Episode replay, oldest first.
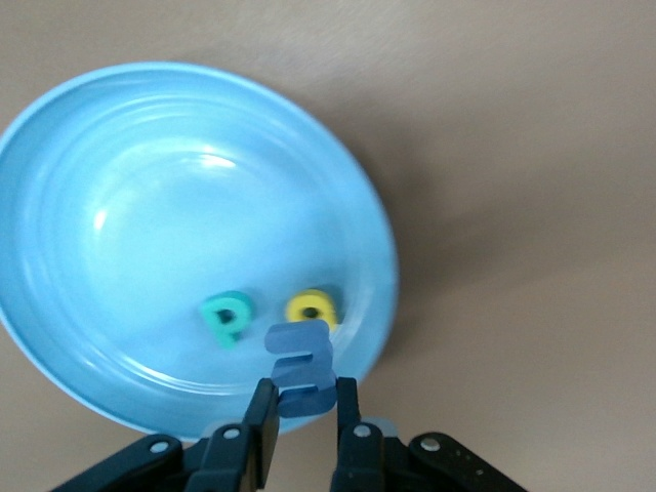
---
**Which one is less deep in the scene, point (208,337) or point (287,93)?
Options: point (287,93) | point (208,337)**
point (287,93)

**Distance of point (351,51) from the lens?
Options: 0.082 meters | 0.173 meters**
0.173 meters

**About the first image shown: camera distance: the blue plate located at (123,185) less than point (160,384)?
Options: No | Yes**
Yes

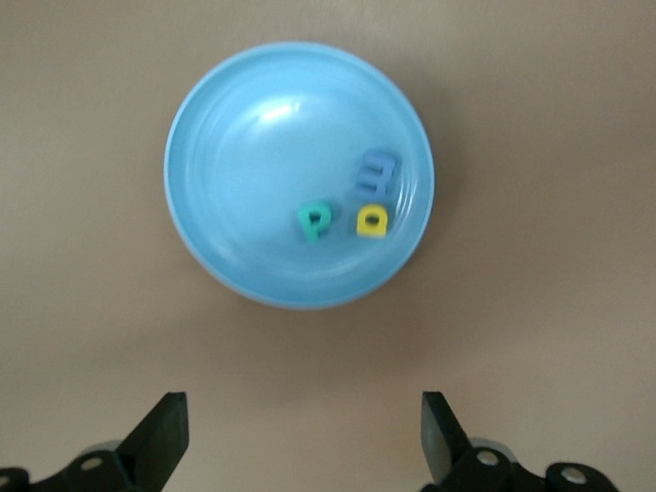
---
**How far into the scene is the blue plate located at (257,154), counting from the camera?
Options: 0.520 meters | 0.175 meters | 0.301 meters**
0.301 meters

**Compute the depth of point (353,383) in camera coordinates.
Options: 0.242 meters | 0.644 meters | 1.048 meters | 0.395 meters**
0.395 meters

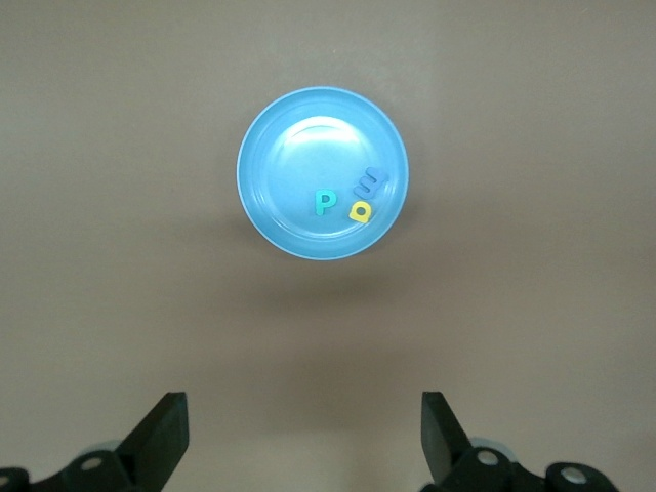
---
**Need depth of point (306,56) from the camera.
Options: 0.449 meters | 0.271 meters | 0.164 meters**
0.449 meters

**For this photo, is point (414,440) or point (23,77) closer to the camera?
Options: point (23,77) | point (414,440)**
point (23,77)

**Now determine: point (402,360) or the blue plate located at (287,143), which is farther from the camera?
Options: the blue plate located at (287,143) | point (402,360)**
point (402,360)

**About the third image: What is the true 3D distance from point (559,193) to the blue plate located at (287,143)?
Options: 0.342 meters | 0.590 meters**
0.342 meters

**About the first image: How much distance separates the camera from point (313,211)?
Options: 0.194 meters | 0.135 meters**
0.194 meters

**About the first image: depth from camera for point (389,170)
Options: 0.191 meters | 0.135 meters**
0.191 meters

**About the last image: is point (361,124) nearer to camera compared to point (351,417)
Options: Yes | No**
Yes

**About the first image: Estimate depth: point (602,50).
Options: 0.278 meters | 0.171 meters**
0.171 meters

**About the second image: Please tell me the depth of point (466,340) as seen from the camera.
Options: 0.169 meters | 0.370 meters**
0.370 meters

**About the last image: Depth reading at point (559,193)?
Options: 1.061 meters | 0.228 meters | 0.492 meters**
0.492 meters

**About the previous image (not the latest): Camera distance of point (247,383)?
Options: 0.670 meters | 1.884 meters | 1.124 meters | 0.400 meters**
0.400 meters

